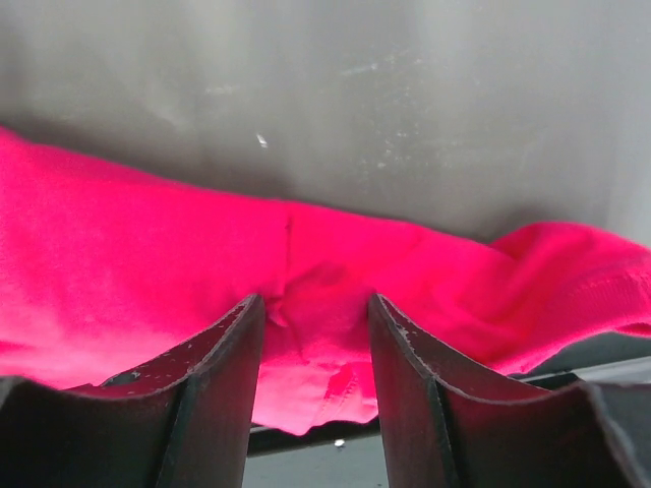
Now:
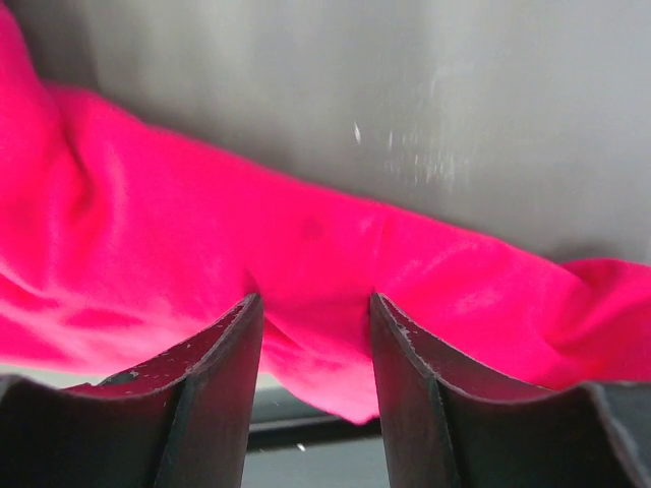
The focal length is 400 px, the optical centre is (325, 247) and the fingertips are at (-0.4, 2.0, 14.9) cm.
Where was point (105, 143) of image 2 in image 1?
out of view
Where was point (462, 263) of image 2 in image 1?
[381, 251]
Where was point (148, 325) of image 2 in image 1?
[58, 351]
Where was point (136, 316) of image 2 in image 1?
[40, 344]
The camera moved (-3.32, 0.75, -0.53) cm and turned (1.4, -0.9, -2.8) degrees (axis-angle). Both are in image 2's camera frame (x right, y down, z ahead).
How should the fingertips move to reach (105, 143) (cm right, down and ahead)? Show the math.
Match in image 1: out of view, so can't triangulate
Estimated depth ≈ 13.4 cm
Right of the camera = (x - centre x) · depth / focal length = (105 - 325) · 13.4 / 400 = -7.4 cm
Down from the camera = (y - centre y) · depth / focal length = (143 - 247) · 13.4 / 400 = -3.5 cm
From the fingertips = (right, down, depth) - fingertips = (-7.4, -3.5, 13.4) - (-0.4, 2.0, 14.9) = (-7.0, -5.5, -1.5) cm
Between the fingers? no
